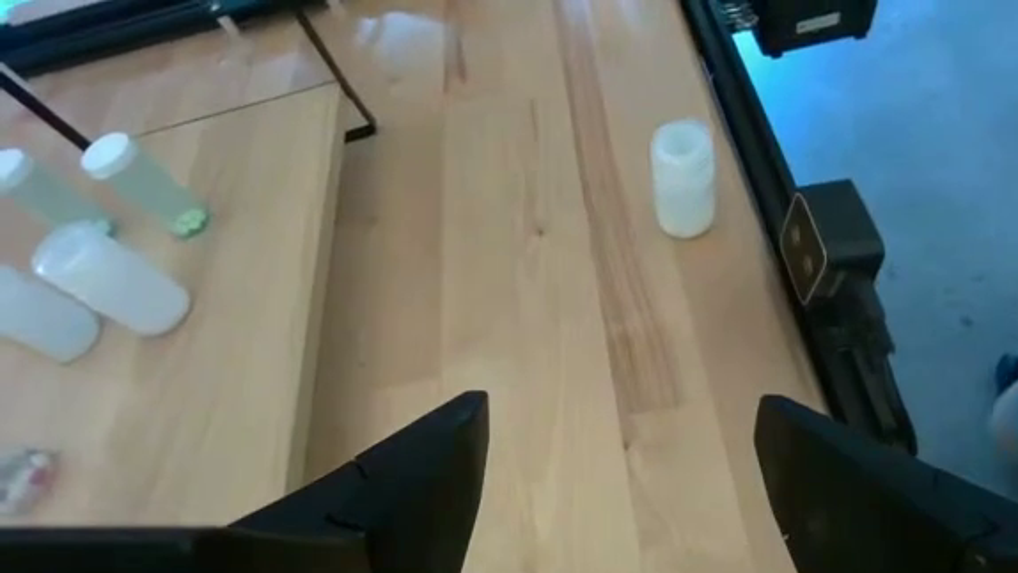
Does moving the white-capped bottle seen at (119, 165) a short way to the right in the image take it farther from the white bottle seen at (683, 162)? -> no
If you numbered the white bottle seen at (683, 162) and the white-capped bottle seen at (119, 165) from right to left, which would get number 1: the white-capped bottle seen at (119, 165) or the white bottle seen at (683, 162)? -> the white bottle
